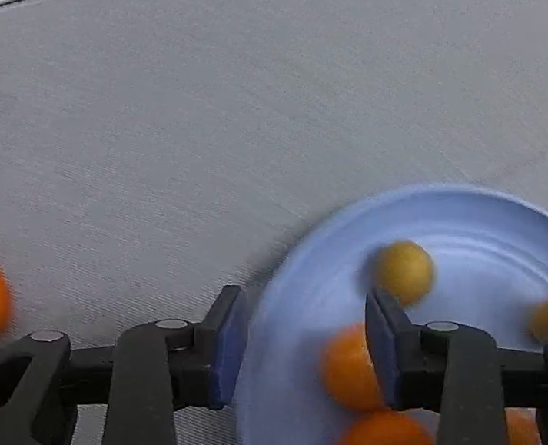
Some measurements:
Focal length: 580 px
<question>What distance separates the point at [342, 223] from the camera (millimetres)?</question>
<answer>242 millimetres</answer>
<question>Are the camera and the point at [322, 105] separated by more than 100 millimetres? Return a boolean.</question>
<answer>True</answer>
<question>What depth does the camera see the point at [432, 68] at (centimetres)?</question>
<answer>32.2 centimetres</answer>
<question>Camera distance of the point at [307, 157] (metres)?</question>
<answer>0.284 metres</answer>
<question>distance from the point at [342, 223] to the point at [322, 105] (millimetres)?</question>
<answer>83 millimetres</answer>
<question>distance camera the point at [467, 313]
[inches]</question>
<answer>10.1 inches</answer>
